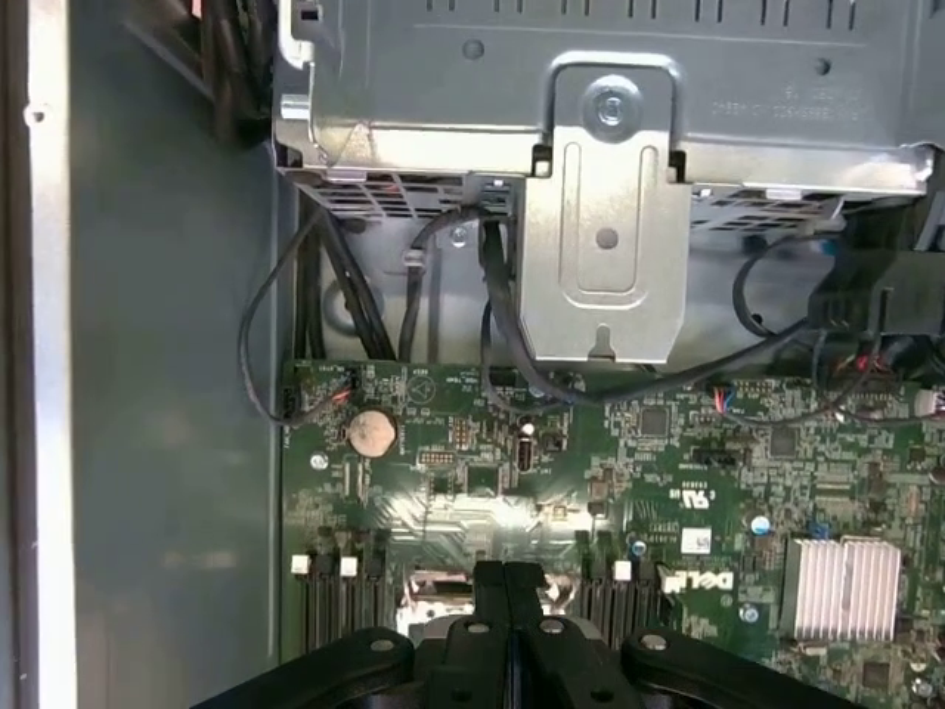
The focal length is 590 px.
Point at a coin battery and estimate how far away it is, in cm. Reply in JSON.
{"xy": [372, 429], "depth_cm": 25.2}
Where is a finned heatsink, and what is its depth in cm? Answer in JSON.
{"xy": [845, 587], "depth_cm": 25.5}
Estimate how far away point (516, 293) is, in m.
0.180
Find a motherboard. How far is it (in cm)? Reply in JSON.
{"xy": [488, 476], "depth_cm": 26.0}
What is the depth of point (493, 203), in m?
0.204
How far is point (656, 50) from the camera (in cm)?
16.6
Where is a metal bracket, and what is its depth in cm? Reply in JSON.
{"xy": [606, 244], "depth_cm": 17.0}
